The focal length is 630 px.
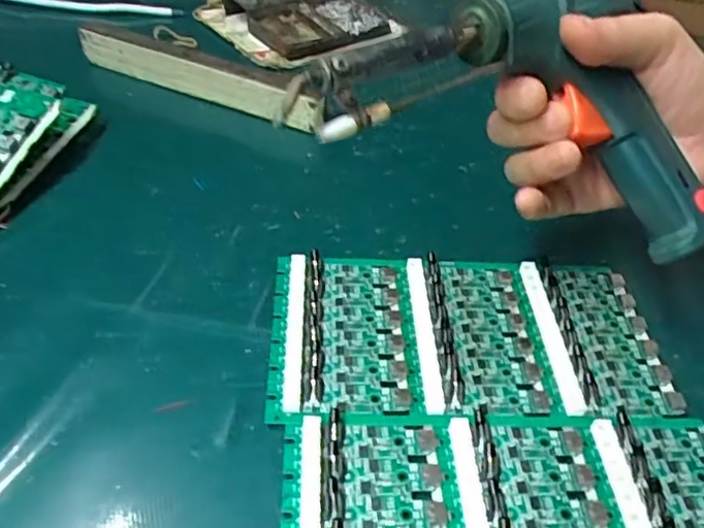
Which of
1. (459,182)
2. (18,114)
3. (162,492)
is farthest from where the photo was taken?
(459,182)

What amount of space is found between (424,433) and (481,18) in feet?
0.574

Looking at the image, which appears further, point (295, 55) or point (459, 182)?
point (295, 55)

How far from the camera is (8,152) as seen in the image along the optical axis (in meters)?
0.357

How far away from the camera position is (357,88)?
22.3 centimetres

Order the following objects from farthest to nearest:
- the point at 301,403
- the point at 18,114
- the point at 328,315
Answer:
the point at 18,114 → the point at 328,315 → the point at 301,403

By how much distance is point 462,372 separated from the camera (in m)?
0.298

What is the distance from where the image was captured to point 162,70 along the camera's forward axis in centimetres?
46.7

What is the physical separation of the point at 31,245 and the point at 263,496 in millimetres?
196

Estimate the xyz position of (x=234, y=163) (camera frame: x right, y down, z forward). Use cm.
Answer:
(-7.8, -6.7, 42.1)

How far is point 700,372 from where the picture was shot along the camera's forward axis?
31.0cm

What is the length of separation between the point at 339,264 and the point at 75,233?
5.89 inches

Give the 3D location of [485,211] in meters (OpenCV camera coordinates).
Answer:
(0.083, -0.032, 0.395)

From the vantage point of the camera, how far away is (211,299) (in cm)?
32.7

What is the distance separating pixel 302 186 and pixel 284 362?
143 mm

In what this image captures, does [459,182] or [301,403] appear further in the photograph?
[459,182]

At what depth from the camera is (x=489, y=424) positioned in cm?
27.8

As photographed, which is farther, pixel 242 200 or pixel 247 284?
pixel 242 200

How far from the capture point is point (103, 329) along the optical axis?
1.003ft

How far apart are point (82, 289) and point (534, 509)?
0.237m

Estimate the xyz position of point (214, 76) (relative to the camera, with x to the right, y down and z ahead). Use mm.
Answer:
(-98, -133, 450)

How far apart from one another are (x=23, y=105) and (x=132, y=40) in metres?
0.119

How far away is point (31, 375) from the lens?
281mm
